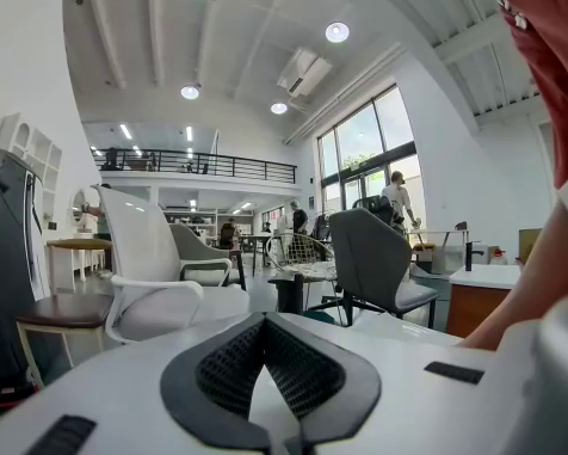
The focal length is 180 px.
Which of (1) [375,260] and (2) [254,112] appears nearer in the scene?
(1) [375,260]

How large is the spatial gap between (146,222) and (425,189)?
353.5 centimetres

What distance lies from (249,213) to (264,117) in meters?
2.943

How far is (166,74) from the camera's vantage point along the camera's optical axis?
3.005 metres

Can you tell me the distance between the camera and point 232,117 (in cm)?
438.5

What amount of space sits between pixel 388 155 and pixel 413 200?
39.77 inches

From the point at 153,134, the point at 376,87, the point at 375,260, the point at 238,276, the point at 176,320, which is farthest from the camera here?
the point at 153,134

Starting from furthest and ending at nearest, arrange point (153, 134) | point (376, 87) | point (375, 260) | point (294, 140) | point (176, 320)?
point (294, 140)
point (153, 134)
point (376, 87)
point (375, 260)
point (176, 320)

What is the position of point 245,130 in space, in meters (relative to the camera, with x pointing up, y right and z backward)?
(2.762, -1.050, -4.669)

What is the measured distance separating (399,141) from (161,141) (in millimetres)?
5767

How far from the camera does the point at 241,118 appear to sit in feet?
14.807

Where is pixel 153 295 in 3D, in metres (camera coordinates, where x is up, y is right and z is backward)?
(-0.285, -0.525, -0.600)

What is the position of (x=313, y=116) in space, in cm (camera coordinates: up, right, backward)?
(284.4, 81.1, -423.1)

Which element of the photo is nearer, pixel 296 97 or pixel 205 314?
pixel 205 314

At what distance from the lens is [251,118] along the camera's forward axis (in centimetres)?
463.6

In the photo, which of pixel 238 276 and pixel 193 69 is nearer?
pixel 238 276

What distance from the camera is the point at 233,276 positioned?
106.0 cm

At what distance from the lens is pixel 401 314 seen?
0.620m

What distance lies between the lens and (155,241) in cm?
65.6

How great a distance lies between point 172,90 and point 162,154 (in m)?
1.763

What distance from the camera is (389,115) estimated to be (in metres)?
3.177

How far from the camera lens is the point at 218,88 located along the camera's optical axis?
12.347 ft

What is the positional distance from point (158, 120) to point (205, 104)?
4.356 feet
